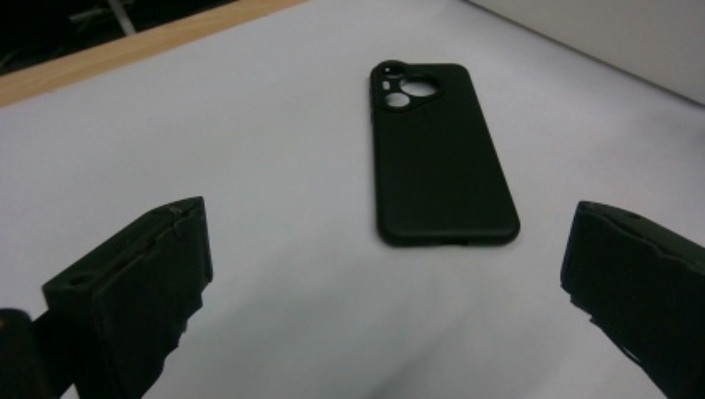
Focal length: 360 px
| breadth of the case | 7.5 centimeters |
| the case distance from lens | 22.3 centimeters |
